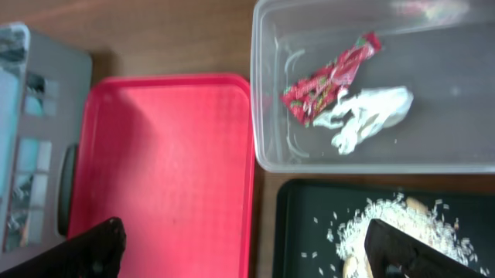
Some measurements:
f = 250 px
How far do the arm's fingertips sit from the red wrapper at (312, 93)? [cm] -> 25.8 centimeters
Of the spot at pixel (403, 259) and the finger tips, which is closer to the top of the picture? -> the finger tips
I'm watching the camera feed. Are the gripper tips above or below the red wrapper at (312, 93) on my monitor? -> below
